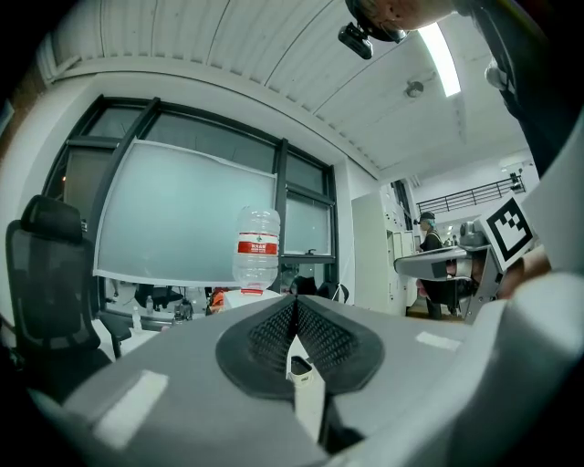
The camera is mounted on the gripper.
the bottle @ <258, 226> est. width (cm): 20.3
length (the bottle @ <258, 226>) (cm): 40.9
